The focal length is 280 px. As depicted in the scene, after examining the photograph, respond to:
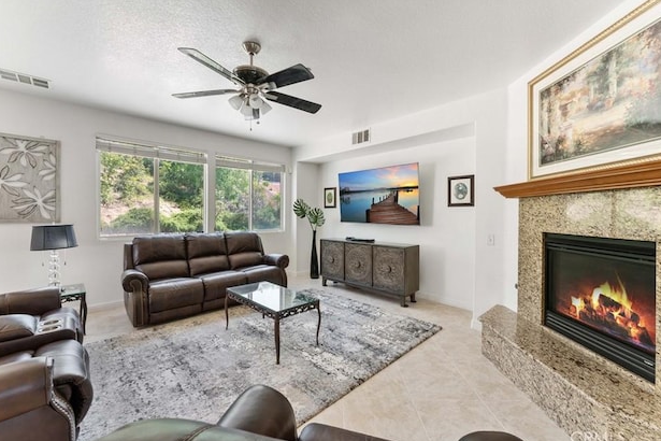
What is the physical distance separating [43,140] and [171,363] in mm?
3200

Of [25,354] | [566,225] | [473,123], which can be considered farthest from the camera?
[473,123]

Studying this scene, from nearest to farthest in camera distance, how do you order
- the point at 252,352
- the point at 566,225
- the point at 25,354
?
the point at 25,354 < the point at 566,225 < the point at 252,352

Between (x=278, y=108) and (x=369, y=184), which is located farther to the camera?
(x=369, y=184)

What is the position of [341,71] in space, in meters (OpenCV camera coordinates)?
(0.11, -1.43, 2.70)

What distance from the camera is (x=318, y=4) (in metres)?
1.83

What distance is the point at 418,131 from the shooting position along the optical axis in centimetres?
378

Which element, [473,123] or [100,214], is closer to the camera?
[473,123]

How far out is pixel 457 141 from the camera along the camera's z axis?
397 cm

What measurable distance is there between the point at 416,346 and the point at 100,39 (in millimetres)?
3802

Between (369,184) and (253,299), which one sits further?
(369,184)

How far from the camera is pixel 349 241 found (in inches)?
187

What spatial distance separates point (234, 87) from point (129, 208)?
254 centimetres

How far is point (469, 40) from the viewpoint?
7.16 feet

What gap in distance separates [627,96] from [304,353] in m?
3.05

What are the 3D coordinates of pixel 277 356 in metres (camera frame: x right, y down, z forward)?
(-0.45, 1.17, 2.43)

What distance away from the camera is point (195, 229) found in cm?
475

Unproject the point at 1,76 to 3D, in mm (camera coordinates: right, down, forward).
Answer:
(-3318, -1448, 2841)

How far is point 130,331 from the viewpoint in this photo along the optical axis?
10.2 feet

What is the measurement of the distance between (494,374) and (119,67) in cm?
426

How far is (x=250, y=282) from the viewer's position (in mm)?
3974

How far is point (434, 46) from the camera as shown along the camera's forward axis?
2.27 meters

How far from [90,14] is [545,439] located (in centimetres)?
398
